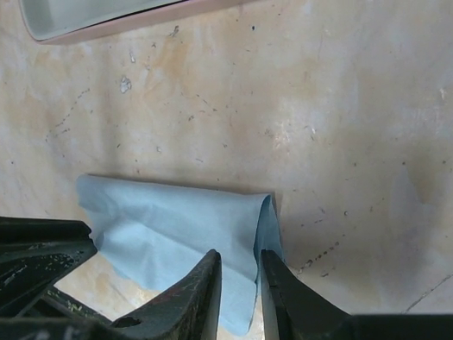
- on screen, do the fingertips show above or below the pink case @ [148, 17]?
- In the photo, the fingertips are below the pink case @ [148, 17].
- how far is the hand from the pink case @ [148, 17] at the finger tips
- approx 11.1 cm
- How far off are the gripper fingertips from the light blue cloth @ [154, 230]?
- Estimated at 6.2 cm.
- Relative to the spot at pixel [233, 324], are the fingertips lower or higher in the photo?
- In the photo, the fingertips appear higher than the spot at pixel [233, 324].
